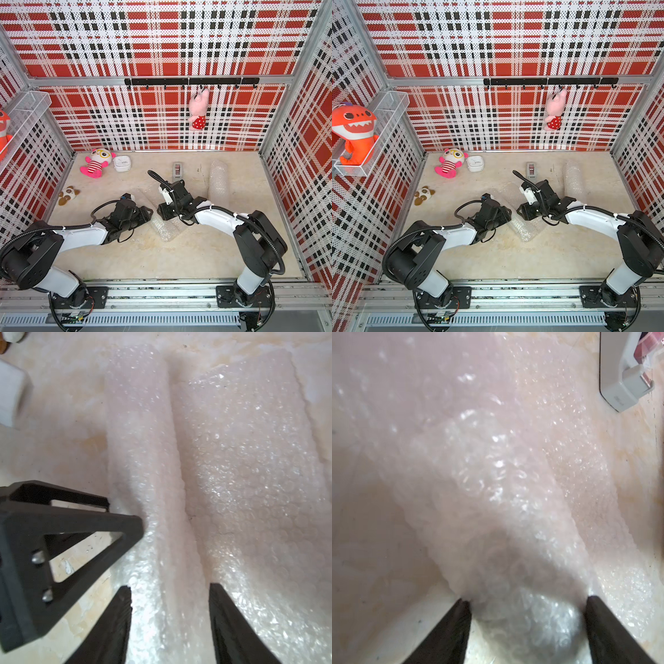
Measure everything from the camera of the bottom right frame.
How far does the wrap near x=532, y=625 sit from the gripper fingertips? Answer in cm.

1.3

